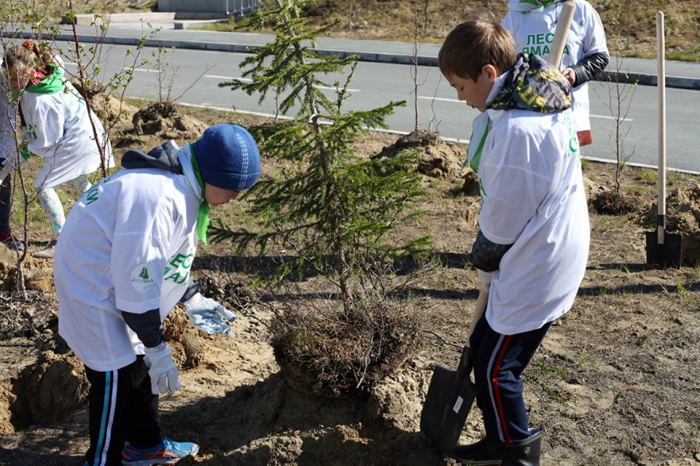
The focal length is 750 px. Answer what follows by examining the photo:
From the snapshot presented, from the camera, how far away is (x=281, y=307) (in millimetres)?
3682

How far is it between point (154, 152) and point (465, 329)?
2.32 meters

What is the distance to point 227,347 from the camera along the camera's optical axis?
426cm

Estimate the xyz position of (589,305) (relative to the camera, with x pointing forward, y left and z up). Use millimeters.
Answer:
(4719, -1503, -453)

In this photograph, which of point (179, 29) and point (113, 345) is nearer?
point (113, 345)

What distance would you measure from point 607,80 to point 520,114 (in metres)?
10.4

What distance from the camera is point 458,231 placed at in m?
6.05

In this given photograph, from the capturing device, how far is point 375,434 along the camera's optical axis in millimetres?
3236

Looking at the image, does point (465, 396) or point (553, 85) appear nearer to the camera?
point (553, 85)

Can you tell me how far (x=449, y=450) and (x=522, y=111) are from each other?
1.41m

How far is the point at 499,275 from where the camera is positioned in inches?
106

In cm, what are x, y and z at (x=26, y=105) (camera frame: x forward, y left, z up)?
(519, 223, 88)

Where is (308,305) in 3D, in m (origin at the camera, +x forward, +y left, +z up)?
(3.59, 0.20, -0.34)

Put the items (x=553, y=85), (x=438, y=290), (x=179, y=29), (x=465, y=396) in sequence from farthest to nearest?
(x=179, y=29), (x=438, y=290), (x=465, y=396), (x=553, y=85)

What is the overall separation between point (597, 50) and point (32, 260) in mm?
4010

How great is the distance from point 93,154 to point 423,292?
263 cm

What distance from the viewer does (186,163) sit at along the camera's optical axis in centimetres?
271

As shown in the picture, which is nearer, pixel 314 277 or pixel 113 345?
pixel 113 345

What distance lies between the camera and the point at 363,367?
3.31 m

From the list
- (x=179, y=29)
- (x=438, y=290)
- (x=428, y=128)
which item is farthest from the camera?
(x=179, y=29)

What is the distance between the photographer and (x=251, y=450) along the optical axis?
3.21 metres

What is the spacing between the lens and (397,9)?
2009 centimetres

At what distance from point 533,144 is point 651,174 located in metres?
5.37
